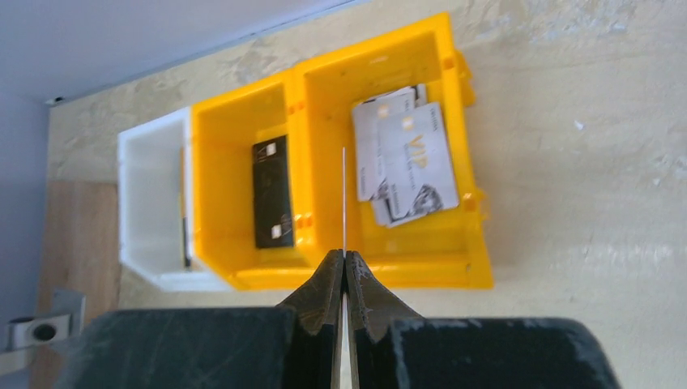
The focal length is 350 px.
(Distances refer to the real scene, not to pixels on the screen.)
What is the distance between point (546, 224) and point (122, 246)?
1.306 feet

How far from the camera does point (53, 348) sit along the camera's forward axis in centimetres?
55.4

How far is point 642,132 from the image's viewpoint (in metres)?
0.23

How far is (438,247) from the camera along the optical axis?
0.28m

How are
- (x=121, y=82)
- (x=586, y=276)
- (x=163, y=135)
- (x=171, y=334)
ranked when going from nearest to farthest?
1. (x=171, y=334)
2. (x=586, y=276)
3. (x=163, y=135)
4. (x=121, y=82)

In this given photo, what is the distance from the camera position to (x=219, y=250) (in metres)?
0.32

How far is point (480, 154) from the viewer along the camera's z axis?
27.7 centimetres

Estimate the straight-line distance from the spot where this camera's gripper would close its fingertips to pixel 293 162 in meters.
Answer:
0.13

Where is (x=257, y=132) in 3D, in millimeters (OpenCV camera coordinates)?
(-97, -70, 366)

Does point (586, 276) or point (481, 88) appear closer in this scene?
point (586, 276)

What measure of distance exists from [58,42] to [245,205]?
0.34 metres

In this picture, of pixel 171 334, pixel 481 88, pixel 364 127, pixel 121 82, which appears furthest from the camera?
pixel 121 82

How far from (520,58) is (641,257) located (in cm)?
16.2

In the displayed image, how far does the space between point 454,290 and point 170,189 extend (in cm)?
33.5

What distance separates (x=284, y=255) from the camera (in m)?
0.34

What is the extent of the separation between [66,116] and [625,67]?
78.7 cm

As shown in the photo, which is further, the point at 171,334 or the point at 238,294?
the point at 238,294

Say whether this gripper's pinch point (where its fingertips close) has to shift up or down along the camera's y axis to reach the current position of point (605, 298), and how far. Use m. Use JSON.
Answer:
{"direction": "down", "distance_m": 0.040}

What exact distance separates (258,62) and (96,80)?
1.085 feet

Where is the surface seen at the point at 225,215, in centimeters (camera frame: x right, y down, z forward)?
(-11.8, 1.5, 33.2)

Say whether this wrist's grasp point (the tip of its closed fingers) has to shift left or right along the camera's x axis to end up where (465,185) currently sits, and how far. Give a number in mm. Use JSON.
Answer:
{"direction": "right", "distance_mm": 69}

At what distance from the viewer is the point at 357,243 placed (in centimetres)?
30.0

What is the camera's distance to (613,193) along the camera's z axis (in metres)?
0.23

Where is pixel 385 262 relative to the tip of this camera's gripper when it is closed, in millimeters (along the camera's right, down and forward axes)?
(28, 22, 119)

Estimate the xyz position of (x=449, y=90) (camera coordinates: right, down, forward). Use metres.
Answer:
(0.060, -0.066, 0.213)

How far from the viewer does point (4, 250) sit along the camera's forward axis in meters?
0.60

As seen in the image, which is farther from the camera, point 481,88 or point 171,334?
point 481,88
